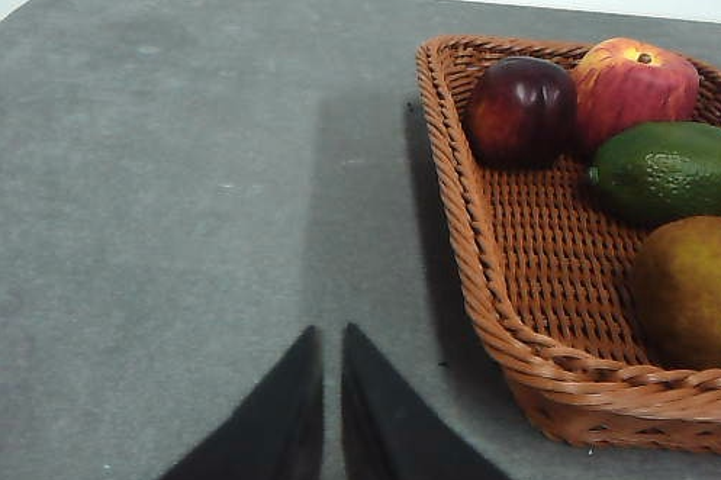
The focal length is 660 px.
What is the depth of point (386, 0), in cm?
69.3
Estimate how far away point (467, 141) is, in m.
0.391
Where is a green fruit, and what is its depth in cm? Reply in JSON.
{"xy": [672, 170], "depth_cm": 32.5}
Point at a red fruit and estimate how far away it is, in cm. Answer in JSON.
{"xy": [628, 84], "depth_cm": 36.5}
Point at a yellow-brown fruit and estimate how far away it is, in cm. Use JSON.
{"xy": [714, 295], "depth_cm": 24.7}
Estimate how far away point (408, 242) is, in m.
0.341
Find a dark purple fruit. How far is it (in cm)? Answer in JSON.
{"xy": [522, 109], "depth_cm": 36.3}
